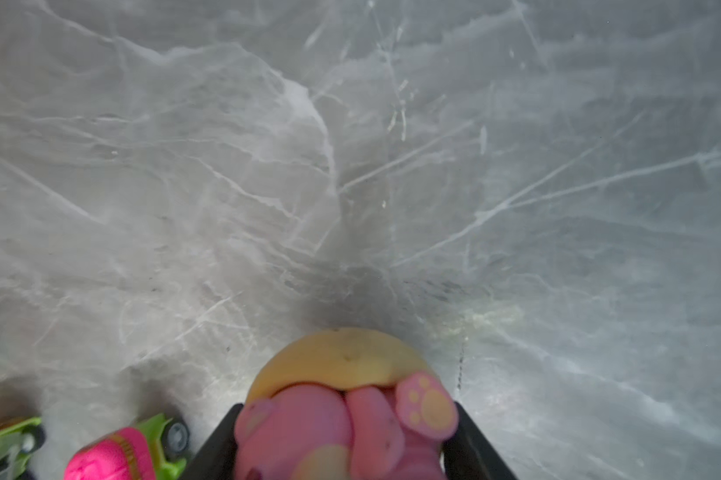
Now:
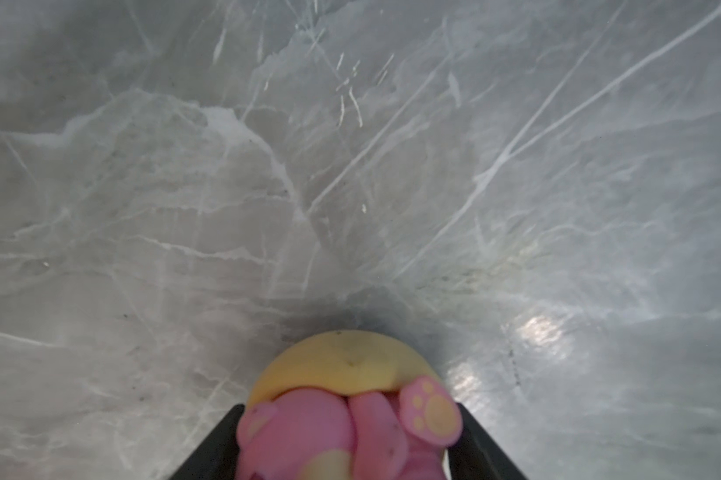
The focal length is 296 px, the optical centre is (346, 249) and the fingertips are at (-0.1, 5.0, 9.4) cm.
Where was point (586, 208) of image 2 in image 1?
[553, 267]
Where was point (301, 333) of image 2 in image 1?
[301, 283]
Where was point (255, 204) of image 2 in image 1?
[300, 168]
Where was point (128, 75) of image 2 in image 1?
[234, 30]
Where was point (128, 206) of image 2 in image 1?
[197, 132]
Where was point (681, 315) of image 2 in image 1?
[600, 377]
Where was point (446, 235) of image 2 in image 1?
[440, 248]
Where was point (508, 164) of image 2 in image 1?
[505, 212]
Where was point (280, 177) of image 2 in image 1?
[327, 156]
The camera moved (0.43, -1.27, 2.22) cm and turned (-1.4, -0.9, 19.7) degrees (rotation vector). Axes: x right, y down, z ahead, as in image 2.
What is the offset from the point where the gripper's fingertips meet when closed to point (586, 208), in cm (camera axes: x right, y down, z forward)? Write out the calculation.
Same point in image 1: (553, 267)
Lens distortion: small
Corrected for the turn = (553, 267) rotated by (1.4, 0.9, -19.7) degrees = (553, 188)
Parallax in x = 553 - 586 = -33 px
Pixels from centre = 553 - 346 = 207 px
Depth = (focal length * move right - pixels from centre * move ahead) / parallax = (296 * 0.43 - 207 * 2.22) / (-33) = (127.28 - 459.54) / (-33) = -332.26 / (-33) = 10.1 cm
Right of the camera = (x - centre x) * depth / focal length = (586 - 346) * 10.1 / 296 = 8.2 cm
Down from the camera = (y - centre y) * depth / focal length = (208 - 249) * 10.1 / 296 = -1.4 cm
From the fingertips = (right, down, depth) - fingertips = (8.2, -1.4, 10.1) - (-0.1, 5.0, 9.4) = (8.3, -6.4, 0.7) cm
If I closed now, would that point be between the fingertips? no
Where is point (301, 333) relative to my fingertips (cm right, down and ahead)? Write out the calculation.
Same point in image 1: (301, 283)
Lens distortion: small
Corrected for the turn = (301, 283) rotated by (1.4, 0.9, -19.7) degrees = (319, 288)
Parallax in y = 288 - 333 = -45 px
Pixels from centre = 288 - 249 = 39 px
Depth = (focal length * move down - pixels from centre * move ahead) / parallax = (296 * (-1.27) - 39 * 2.22) / (-45) = (-375.92 - 86.58) / (-45) = -462.5 / (-45) = 10.3 cm
Right of the camera: about -1.6 cm
Down from the camera: about 2.7 cm
From the fingertips = (right, down, depth) - fingertips = (-1.6, 2.7, 10.3) - (-0.1, 5.0, 9.4) = (-1.5, -2.3, 0.9) cm
If I closed now, would that point be between the fingertips? no
